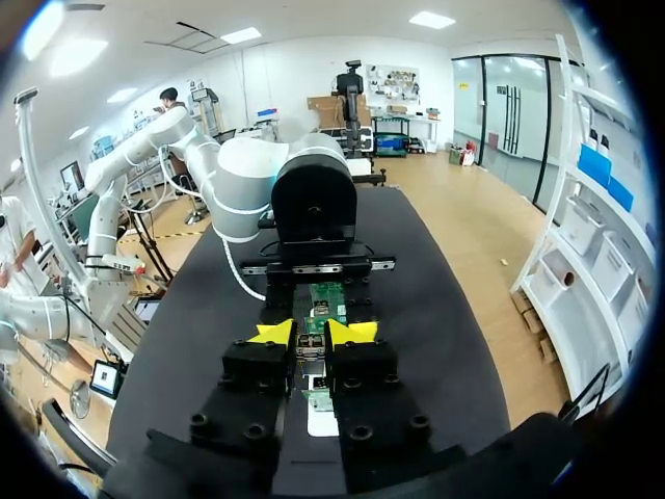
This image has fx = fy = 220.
(1) i need the depth for the spot at pixel (464, 307)
(A) 33.8cm
(B) 15.4cm
Solution: (A)
(2) Where along the depth axis is the spot at pixel (417, 326), counting from the camera?
(A) 33.1cm
(B) 62.3cm
Solution: (A)
(3) Determine the additional camera distance of the spot at pixel (291, 138) over the spot at pixel (312, 417).
(A) 77.3cm
(B) 205.4cm
(C) 334.9cm
(D) 126.0cm
Solution: (C)
(4) Straight-line distance, the spot at pixel (384, 266) to the spot at pixel (464, 307)?
(A) 19.7cm
(B) 41.7cm
(C) 28.6cm
(D) 13.5cm
Solution: (C)
(5) what is distance of the spot at pixel (451, 363) to the camera
(A) 15.5cm
(B) 26.2cm
Solution: (B)
(6) If you stretched a string from the spot at pixel (417, 326) straight to the spot at pixel (315, 86), how long would it be?
(A) 102.4cm
(B) 392.9cm
(C) 200.6cm
Solution: (B)
(7) How far is the spot at pixel (451, 363) from the spot at pixel (312, 417)?
(A) 47.8cm
(B) 101.6cm
(C) 22.5cm
(D) 10.6cm
Solution: (C)
